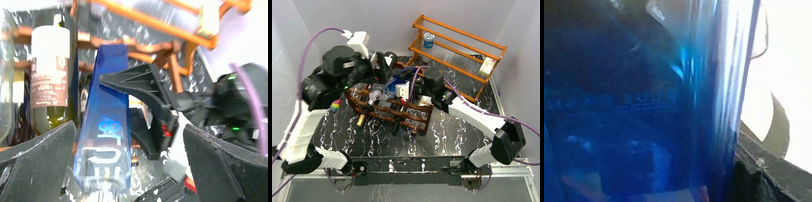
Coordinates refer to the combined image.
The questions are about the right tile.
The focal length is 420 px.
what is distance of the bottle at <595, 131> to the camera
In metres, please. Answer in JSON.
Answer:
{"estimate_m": 0.081}
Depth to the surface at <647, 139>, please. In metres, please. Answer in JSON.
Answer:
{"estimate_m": 0.084}
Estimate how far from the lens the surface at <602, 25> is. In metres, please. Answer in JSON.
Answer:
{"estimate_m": 0.069}
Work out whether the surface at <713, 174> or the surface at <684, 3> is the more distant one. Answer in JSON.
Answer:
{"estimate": "surface at <713, 174>"}
